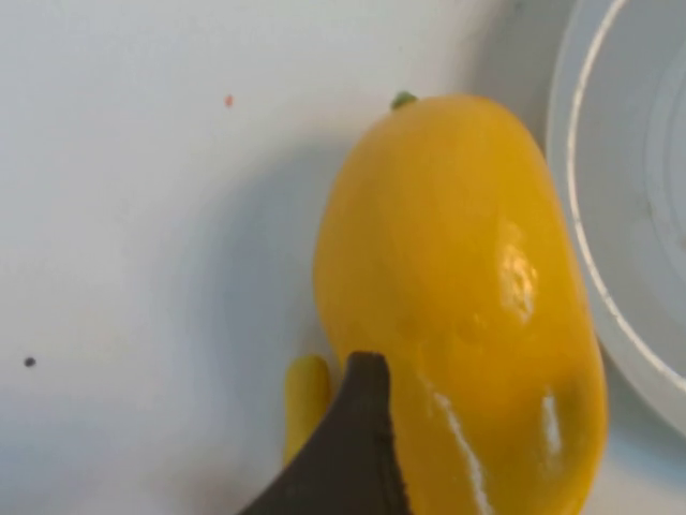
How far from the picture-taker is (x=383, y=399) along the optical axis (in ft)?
0.303

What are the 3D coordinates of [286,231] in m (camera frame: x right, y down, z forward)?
(-0.015, -0.010, 0.184)

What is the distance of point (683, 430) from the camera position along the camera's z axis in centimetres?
17.4

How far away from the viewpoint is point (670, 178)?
0.170 meters

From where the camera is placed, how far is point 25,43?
18.4cm

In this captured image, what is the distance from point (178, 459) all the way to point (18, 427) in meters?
0.049

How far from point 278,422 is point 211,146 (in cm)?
8.1

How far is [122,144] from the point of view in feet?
0.603

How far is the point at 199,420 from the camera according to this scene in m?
0.190

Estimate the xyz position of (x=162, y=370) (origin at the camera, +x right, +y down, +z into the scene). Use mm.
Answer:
(-51, 30, 186)

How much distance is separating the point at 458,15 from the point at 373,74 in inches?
1.10

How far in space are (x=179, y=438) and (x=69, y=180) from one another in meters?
0.080

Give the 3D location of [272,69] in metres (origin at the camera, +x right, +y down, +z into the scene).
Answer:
(-0.019, -0.055, 0.182)

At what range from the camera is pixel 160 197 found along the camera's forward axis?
18.4 centimetres

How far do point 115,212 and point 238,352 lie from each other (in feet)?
0.173

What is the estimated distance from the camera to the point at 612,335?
0.578 ft

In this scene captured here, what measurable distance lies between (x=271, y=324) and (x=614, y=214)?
0.324 feet

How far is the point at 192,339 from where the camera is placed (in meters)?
0.186
